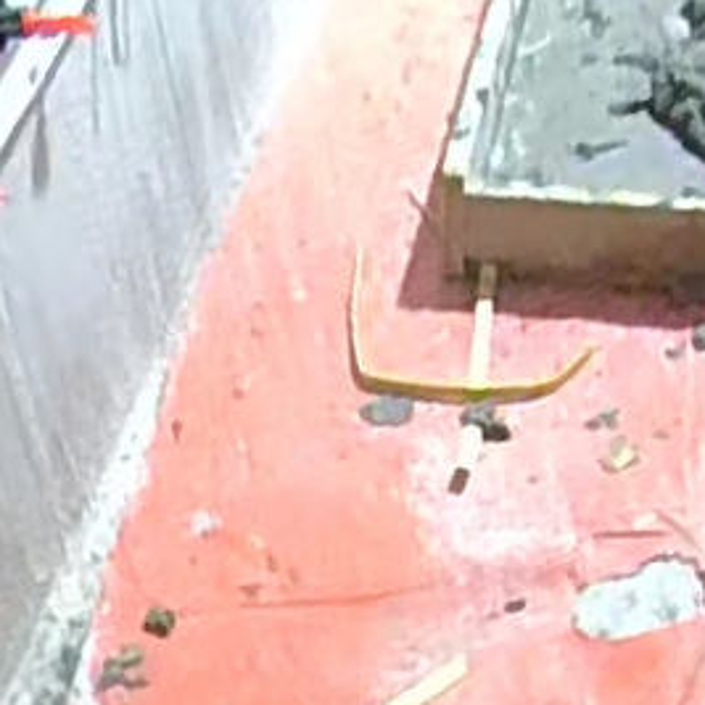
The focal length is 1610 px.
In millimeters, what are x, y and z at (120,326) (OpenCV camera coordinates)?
(-173, -19, 1219)

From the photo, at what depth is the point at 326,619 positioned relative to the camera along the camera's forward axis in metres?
1.092

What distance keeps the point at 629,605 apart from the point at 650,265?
0.347 meters

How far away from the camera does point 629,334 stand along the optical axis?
4.176ft

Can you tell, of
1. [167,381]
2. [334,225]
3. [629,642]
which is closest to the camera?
[629,642]

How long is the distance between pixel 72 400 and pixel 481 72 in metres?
0.504

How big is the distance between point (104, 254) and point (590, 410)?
37.8 cm

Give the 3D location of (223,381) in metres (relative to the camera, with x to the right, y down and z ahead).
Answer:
(-0.102, 0.023, 1.281)

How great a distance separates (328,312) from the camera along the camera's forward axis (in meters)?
1.335

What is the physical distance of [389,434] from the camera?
122.4 cm

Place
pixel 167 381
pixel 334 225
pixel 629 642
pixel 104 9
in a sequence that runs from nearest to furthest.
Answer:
pixel 629 642, pixel 104 9, pixel 167 381, pixel 334 225

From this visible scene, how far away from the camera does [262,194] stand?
1450 mm

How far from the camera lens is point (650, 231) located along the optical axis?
1.310 m

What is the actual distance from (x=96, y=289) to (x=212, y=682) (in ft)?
0.986

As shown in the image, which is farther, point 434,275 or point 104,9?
point 434,275

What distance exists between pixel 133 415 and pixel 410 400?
0.212 m

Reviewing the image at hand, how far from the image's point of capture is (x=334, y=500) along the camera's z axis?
1176mm

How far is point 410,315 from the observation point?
1.325m

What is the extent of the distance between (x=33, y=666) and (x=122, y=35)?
0.456m

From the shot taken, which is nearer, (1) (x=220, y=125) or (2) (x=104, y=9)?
(2) (x=104, y=9)

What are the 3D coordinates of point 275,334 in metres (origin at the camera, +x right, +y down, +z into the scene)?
(-0.062, -0.015, 1.324)

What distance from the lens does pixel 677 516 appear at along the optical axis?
1.124 metres
